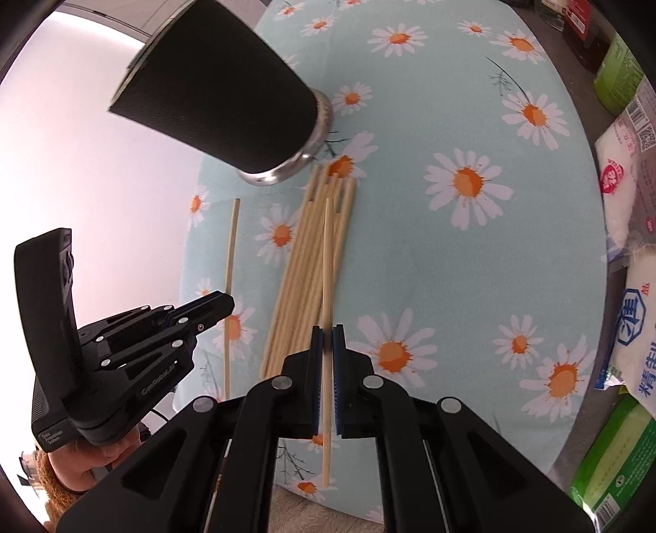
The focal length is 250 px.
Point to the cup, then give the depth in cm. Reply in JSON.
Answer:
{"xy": [230, 94], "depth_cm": 12.2}

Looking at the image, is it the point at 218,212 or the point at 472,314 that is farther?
the point at 218,212

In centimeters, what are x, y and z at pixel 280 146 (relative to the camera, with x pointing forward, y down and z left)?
(18.6, -10.4, 3.7)

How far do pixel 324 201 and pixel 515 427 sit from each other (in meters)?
0.23

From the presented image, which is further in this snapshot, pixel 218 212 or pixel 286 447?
pixel 218 212

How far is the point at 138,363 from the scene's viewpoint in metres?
0.10

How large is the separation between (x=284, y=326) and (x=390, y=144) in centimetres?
17.0

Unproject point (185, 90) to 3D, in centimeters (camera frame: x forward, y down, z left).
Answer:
(10.1, -10.6, 8.2)

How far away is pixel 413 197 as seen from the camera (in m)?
0.17

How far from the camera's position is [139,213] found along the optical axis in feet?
3.39

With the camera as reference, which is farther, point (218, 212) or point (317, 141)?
point (218, 212)

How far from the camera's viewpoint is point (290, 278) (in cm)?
20.5

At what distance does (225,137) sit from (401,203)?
0.450 feet

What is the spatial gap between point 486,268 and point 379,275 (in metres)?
0.08

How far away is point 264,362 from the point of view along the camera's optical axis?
0.21 m

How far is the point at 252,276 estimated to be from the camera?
0.23 m

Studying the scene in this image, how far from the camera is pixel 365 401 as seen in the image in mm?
74

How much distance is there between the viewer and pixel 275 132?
17.1cm
